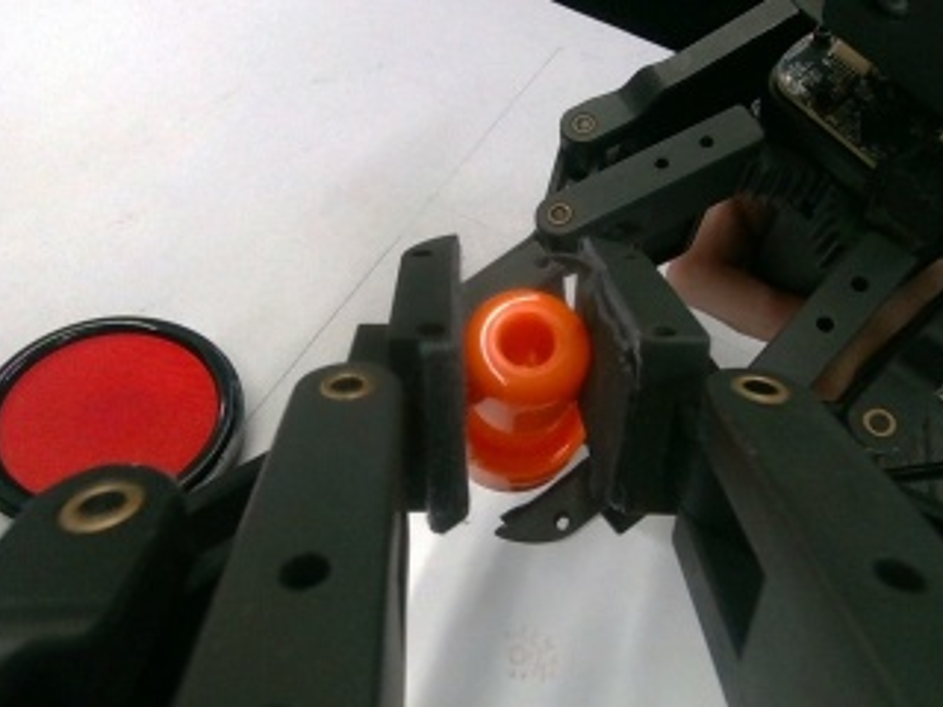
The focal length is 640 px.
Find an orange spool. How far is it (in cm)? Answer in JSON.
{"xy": [528, 349], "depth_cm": 10.2}
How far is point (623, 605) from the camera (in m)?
0.190
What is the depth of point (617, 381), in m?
0.086
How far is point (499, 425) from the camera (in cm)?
10.1
